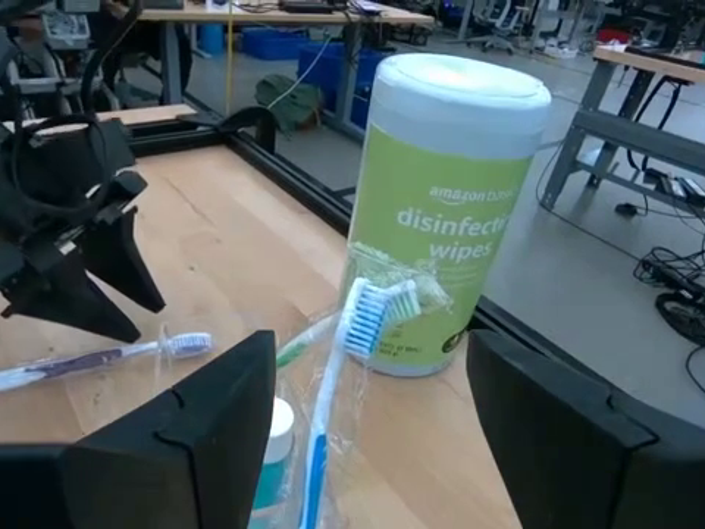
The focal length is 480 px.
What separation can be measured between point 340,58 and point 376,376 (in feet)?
10.56

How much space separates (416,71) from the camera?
0.910ft

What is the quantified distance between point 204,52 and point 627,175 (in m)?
3.03

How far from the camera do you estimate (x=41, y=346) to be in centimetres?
33.8

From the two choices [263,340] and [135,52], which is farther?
[135,52]

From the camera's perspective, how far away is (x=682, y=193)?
2.51 meters

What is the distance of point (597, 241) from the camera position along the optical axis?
8.205 ft

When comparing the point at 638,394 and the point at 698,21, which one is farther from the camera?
the point at 698,21

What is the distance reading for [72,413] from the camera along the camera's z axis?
298 mm

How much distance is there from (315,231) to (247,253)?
87 millimetres

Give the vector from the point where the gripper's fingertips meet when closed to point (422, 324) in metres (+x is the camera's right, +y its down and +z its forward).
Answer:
(0.044, 0.023, 0.226)

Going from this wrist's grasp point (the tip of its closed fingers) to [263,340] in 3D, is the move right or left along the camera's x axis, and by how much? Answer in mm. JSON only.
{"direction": "left", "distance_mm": 22}

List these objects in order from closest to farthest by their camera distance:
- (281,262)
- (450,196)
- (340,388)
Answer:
(450,196)
(340,388)
(281,262)

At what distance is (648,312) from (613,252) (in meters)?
0.47

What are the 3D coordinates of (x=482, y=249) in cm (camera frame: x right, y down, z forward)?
(8.2, -1.0, 30.6)

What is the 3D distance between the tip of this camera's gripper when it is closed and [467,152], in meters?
0.18

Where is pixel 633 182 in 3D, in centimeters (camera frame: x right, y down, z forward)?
(149.6, -43.4, 260.6)

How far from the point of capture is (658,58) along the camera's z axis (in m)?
2.17

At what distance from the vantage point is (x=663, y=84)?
273.5cm

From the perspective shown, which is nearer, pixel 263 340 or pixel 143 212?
pixel 263 340

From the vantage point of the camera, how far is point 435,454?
0.32 m

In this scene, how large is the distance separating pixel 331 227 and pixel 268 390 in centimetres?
45.0

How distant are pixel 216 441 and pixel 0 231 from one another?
28.5 centimetres

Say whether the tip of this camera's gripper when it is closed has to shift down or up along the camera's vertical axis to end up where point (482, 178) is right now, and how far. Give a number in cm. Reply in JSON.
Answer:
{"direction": "up", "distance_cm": 6.7}

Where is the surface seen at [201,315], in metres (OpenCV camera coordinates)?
(-0.127, 0.043, 0.392)

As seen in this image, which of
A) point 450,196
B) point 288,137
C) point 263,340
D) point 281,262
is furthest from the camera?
point 288,137

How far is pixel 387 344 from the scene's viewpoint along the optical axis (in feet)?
1.14
